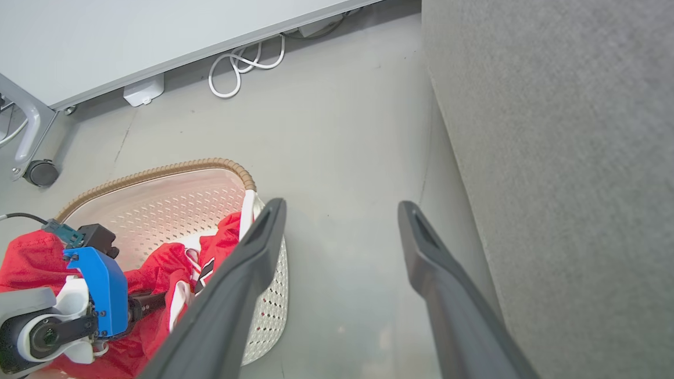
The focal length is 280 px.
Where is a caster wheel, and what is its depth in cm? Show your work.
Position in the image: (41, 172)
Edges: (35, 185), (48, 159)
Apparent size = √((48 − 35)² + (185 − 159)²) = 29 px
True size ≈ 6.6 cm
Distance = focal length × true size ÷ apparent size = 280 × 6.6 ÷ 29 = 63.7 cm
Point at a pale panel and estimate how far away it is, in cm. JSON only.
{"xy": [149, 22], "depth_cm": 54.0}
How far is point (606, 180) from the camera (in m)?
0.10
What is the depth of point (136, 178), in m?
0.34
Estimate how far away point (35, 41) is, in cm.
52.9
